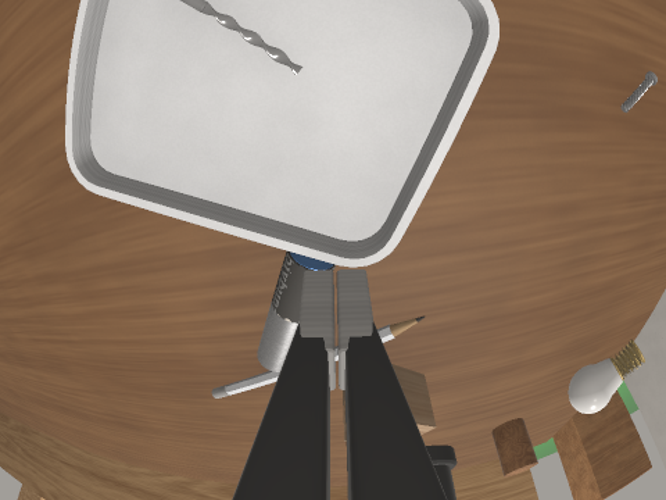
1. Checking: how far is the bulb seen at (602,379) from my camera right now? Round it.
6 inches from the camera.
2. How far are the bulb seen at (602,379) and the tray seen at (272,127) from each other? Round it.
Just about 11 inches.
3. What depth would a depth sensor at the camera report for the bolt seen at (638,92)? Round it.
Roughly 3 inches.
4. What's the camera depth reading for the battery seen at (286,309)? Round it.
That's 4 inches.
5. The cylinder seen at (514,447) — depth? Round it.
Somewhere near 9 inches.
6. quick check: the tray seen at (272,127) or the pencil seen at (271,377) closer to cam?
The tray is closer to the camera.
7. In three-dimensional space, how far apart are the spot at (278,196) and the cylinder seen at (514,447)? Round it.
Looks like 12 inches.
